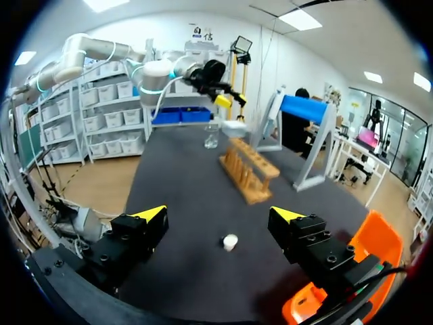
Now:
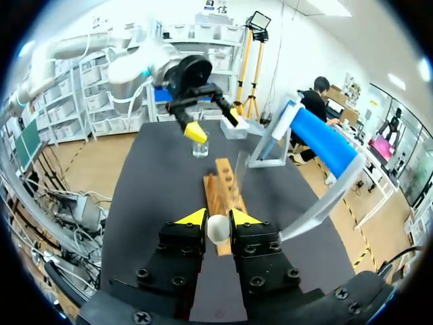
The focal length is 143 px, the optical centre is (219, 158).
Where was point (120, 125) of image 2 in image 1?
[117, 148]
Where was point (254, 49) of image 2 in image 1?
[239, 72]
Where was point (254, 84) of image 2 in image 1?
[241, 104]
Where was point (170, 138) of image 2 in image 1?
[180, 139]
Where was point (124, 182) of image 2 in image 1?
[145, 166]
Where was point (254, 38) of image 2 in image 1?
[238, 62]
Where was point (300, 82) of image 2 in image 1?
hidden
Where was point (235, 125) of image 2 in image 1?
[244, 104]
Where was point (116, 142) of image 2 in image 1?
[114, 164]
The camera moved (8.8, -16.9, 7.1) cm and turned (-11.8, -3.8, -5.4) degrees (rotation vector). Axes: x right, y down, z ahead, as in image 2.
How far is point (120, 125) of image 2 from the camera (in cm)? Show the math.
Match in image 1: (117, 148)
Lens distortion: too large to triangulate
Depth by eye ~ 174.7 cm
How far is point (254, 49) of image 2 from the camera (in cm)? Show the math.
Match in image 1: (239, 72)
Lens distortion: too large to triangulate
Depth by eye ~ 182.2 cm
